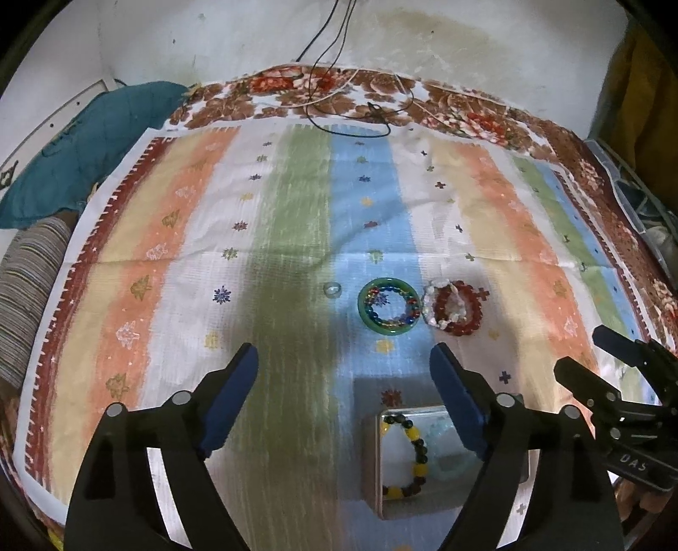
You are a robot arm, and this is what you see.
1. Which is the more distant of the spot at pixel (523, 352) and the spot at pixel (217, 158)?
The farther one is the spot at pixel (217, 158).
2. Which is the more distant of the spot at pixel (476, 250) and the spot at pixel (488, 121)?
The farther one is the spot at pixel (488, 121).
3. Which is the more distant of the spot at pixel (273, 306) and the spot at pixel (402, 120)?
The farther one is the spot at pixel (402, 120).
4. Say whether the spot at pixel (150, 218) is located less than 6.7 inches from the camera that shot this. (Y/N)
N
